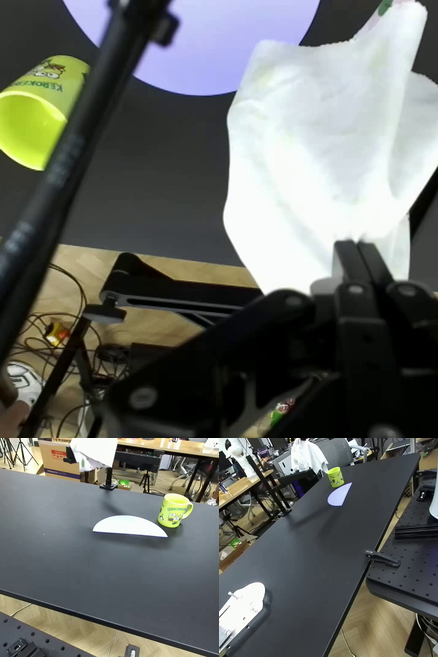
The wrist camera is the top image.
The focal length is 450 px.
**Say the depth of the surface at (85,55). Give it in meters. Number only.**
0.495

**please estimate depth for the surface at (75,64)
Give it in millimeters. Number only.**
489

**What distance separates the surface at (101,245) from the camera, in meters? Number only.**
0.683

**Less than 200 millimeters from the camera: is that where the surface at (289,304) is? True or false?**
true

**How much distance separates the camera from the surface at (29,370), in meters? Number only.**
2.423

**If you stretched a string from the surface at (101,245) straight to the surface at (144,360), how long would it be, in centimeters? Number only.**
159.1

